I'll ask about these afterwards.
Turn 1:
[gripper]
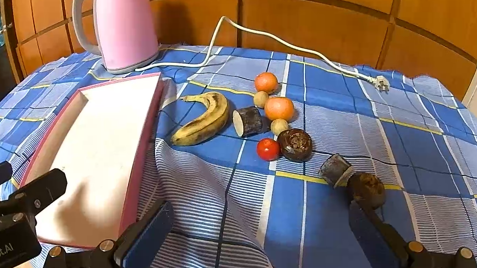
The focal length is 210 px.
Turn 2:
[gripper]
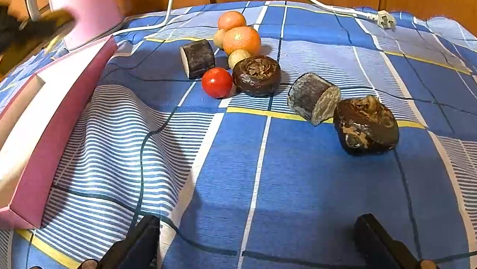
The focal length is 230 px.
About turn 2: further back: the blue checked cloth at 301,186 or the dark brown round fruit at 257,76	The dark brown round fruit
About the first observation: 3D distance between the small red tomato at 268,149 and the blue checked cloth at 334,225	10.9 cm
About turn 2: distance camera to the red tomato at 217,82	18.1 cm
